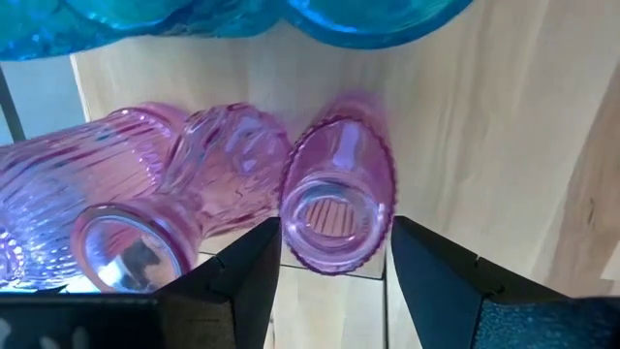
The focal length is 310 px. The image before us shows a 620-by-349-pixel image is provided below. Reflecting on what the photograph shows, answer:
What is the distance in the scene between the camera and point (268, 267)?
3.29 inches

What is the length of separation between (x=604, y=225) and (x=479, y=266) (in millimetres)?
211

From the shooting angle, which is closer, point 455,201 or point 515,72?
point 515,72

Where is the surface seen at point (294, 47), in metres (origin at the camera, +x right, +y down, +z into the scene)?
(-0.009, -0.068, 0.162)

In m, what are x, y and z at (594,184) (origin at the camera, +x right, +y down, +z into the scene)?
(0.181, 0.005, 0.199)

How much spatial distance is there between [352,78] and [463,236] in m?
0.147

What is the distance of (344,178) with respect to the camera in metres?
0.107

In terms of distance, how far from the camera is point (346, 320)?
28.8 cm

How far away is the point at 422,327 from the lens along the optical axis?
8.2 centimetres

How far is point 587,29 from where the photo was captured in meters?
0.169

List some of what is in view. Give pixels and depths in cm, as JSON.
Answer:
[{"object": "pink vase", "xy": [337, 209], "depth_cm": 10.8}]

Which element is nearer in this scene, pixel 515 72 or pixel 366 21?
pixel 366 21

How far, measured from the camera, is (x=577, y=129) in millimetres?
189

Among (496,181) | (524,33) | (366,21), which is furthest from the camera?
(496,181)

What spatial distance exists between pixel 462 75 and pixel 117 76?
0.735 ft

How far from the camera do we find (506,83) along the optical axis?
188 mm

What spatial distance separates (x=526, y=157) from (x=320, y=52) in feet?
0.491

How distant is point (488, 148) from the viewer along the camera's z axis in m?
0.204
